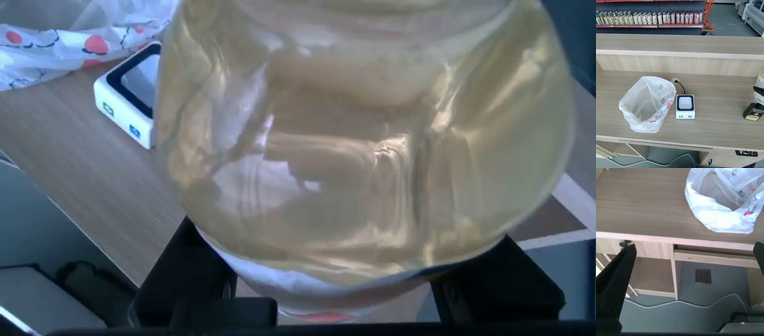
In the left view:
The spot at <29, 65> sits 37.4 centimetres from the camera.
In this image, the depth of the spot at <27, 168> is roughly 35.9 centimetres.
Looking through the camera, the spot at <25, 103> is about 38.8 centimetres away.
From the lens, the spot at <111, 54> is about 40.7 centimetres away.
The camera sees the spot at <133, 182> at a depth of 40.2 centimetres.
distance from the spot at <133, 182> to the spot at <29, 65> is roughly 18.8 centimetres
